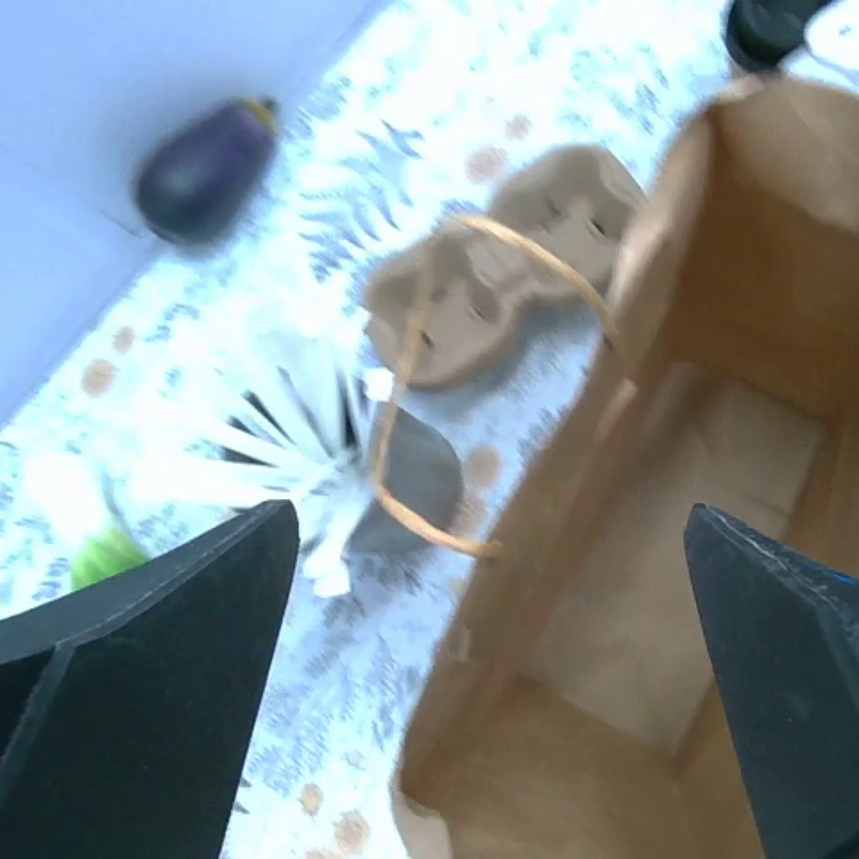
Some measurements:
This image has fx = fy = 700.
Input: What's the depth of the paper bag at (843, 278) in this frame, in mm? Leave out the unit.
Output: 283
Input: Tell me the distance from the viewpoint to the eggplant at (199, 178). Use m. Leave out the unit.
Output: 0.562
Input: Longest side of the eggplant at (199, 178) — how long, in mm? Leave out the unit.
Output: 137
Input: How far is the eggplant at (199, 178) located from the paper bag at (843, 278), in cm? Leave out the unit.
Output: 49.4
